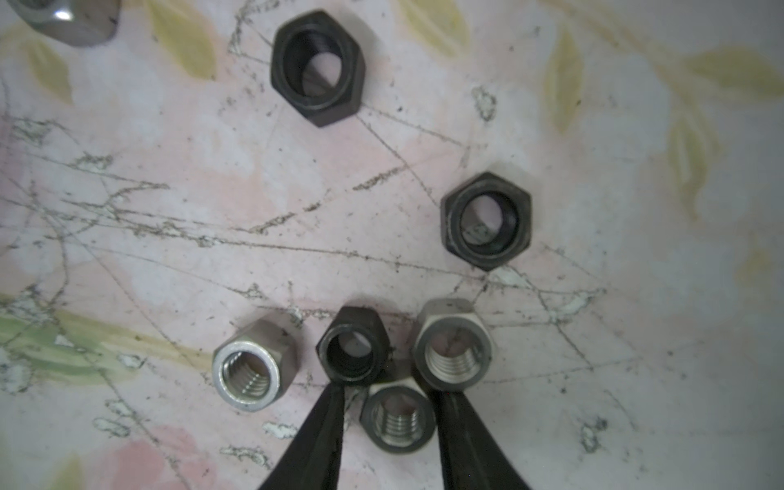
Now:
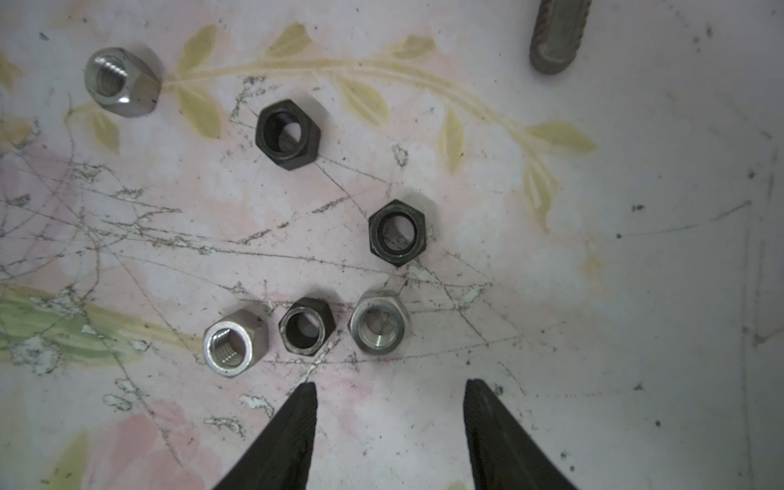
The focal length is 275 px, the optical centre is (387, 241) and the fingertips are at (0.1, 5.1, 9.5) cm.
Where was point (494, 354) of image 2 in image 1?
[599, 381]
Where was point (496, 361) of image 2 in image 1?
[601, 389]
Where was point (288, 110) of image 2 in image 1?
[322, 29]
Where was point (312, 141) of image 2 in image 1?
[357, 81]
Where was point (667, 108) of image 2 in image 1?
out of view
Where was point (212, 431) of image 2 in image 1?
[231, 462]
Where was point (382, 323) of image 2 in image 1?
[449, 339]
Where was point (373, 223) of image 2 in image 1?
[453, 208]
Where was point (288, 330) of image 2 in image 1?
[329, 355]
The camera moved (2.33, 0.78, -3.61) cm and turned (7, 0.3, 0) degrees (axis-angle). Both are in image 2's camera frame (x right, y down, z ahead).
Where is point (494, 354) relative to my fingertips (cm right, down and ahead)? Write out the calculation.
In image 1: (599, 381)
Lens distortion: small
Corrected for the turn = (599, 381) rotated by (-7, -0.3, 0) degrees = (612, 426)
Shift in x = 612 - 494 = 118 px
Pixels from centre = 612 - 387 = 225 px
Depth = (focal length * move right - pixels from centre * move ahead) / shift = (275 * 2.33 - 225 * (-3.61)) / 118 = (640.75 - (-812.25)) / 118 = 1453 / 118 = 12.3 cm
Right of the camera ~ 4.8 cm
Down from the camera ~ 4.7 cm
From the fingertips = (right, down, depth) - fingertips = (4.8, 4.7, 12.3) - (0.1, 5.1, 9.5) = (4.7, -0.4, 2.8) cm
If I closed now, would that point be between the fingertips? no
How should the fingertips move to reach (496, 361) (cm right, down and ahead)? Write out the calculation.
In image 1: (601, 389)
Lens distortion: small
Corrected for the turn = (601, 389) rotated by (-7, -0.3, 0) degrees = (615, 435)
Shift in x = 615 - 496 = 119 px
Pixels from centre = 615 - 387 = 228 px
Depth = (focal length * move right - pixels from centre * move ahead) / shift = (275 * 2.33 - 228 * (-3.61)) / 119 = (640.75 - (-823.08)) / 119 = 1463.83 / 119 = 12.3 cm
Right of the camera ~ 4.9 cm
Down from the camera ~ 5.0 cm
From the fingertips = (right, down, depth) - fingertips = (4.9, 5.0, 12.3) - (0.1, 5.1, 9.5) = (4.8, -0.1, 2.8) cm
If I closed now, would that point be between the fingertips? no
